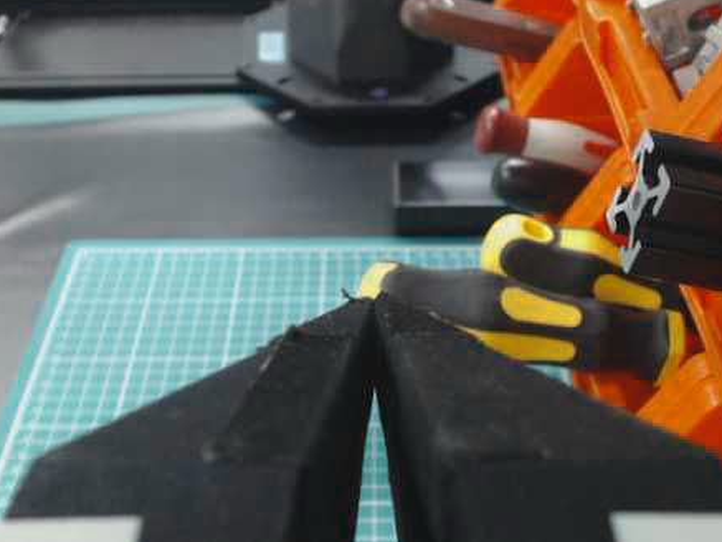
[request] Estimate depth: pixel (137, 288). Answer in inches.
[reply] It's 22.4 inches away.
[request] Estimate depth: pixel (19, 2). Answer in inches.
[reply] It's 33.7 inches away.
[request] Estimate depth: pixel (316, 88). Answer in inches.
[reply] It's 27.2 inches away.
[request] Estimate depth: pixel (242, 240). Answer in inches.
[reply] It's 23.7 inches away.
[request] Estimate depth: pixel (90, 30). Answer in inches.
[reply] It's 32.4 inches away.
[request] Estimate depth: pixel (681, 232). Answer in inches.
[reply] It's 7.8 inches away.
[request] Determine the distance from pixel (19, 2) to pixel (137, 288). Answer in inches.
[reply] Around 15.5 inches, point to point.
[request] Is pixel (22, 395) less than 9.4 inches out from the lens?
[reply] No.
